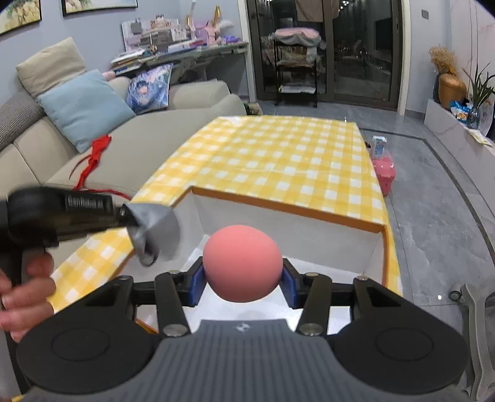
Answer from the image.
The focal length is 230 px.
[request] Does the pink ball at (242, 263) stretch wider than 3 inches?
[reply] Nope.
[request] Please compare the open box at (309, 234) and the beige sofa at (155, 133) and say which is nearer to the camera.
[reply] The open box.
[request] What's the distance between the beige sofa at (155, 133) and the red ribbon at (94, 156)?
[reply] 10.7 inches.
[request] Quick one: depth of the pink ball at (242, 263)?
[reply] 4.3 inches.
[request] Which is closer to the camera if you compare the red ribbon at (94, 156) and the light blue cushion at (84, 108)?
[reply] The red ribbon.
